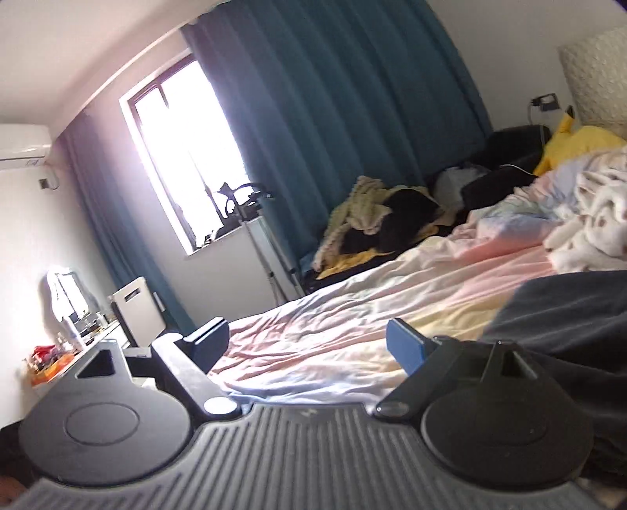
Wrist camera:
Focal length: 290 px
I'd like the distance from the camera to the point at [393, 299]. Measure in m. The camera is 0.655 m from the point at [393, 299].
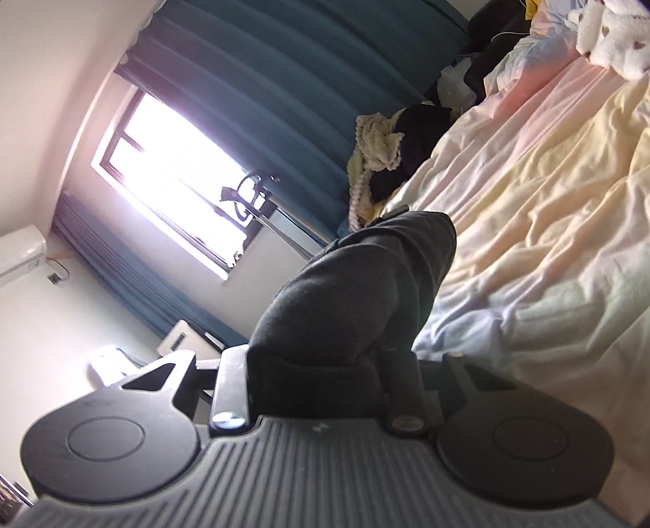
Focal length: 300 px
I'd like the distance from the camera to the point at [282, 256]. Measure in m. The camera is 1.885 m from the point at [282, 256].
